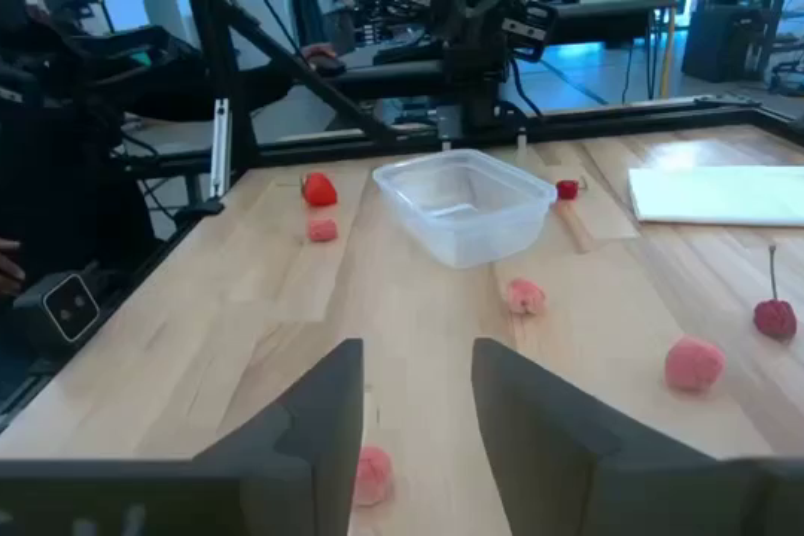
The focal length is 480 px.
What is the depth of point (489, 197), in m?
0.50
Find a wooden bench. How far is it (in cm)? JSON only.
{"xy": [398, 343], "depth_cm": 34.1}
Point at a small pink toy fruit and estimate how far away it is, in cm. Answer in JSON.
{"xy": [374, 475], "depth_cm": 24.2}
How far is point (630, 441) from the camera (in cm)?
6.1
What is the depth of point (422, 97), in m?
1.06
